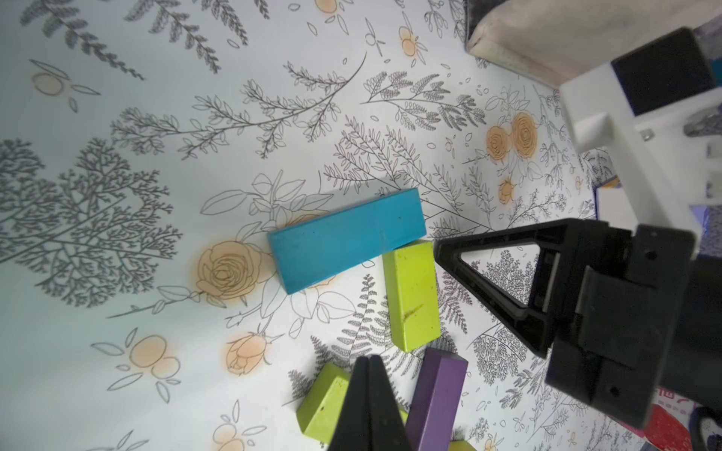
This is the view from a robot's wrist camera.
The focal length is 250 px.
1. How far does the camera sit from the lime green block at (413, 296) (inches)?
roughly 6.1 in
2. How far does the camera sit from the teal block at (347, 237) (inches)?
roughly 5.3 in
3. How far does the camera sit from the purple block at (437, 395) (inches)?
roughly 6.6 in
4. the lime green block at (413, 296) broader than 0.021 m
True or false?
true
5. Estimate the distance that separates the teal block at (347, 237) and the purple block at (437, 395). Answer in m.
roughly 0.118 m
